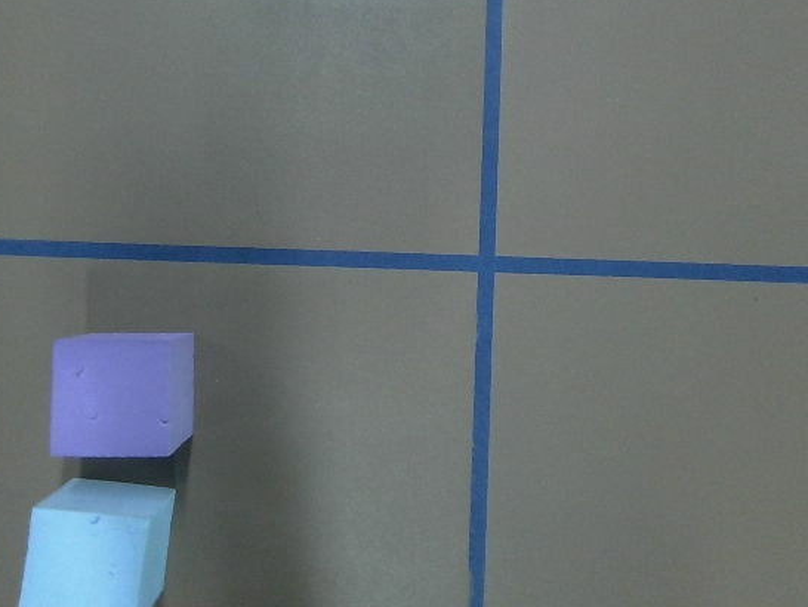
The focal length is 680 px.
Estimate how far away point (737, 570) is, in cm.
40.5
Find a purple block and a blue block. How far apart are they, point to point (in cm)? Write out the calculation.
Purple block: at (122, 385), depth ≈ 35.0 cm
Blue block: at (99, 533), depth ≈ 34.3 cm
Gap in the image plane ≈ 7.4 cm
Depth gap = 35.0 - 34.3 = 0.7 cm
Distance = sqrt(gap in the image plane^2 + depth gap^2) = sqrt(7.4^2 + 0.7^2) = 7.4 cm
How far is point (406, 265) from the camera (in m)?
0.42
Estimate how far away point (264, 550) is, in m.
0.40
